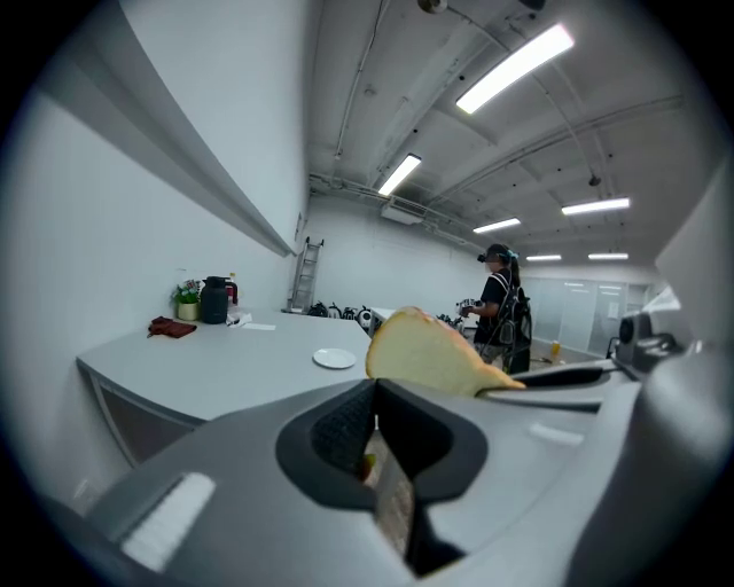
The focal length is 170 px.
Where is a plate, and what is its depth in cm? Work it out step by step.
Position in the image: (333, 359)
Edges: (312, 359), (356, 359)
Size in the image = 356 - 312 = 44 px
True size ≈ 15.4 cm
Depth = focal length * true size / size in the image = 170 * 15.4 / 44 = 59.5 cm
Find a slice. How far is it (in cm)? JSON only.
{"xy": [428, 352], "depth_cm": 12.7}
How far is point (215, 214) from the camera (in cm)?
75.0
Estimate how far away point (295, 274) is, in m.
3.539
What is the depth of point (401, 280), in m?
4.357
